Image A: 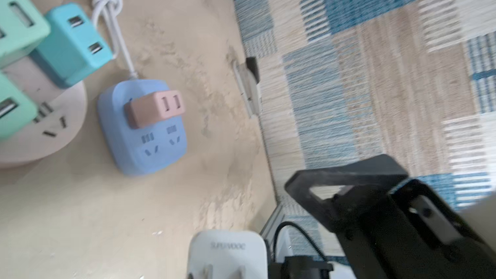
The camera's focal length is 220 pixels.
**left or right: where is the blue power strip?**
left

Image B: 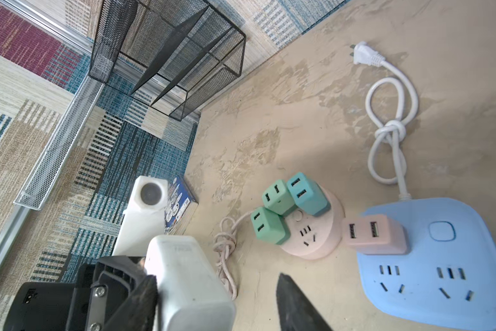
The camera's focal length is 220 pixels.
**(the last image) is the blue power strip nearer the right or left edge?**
right

